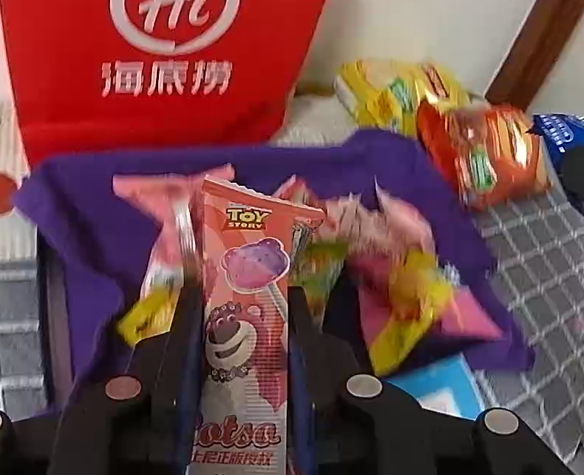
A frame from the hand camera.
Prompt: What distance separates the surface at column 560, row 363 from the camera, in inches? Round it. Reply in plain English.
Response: It's 14 inches away.

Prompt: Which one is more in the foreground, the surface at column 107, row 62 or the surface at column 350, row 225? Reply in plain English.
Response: the surface at column 107, row 62

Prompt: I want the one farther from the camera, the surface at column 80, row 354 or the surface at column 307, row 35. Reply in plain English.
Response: The surface at column 307, row 35 is farther.

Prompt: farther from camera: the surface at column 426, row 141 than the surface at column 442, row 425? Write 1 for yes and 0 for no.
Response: 1

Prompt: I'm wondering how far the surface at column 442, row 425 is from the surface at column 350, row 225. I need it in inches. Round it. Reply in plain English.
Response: Somewhere around 11 inches.

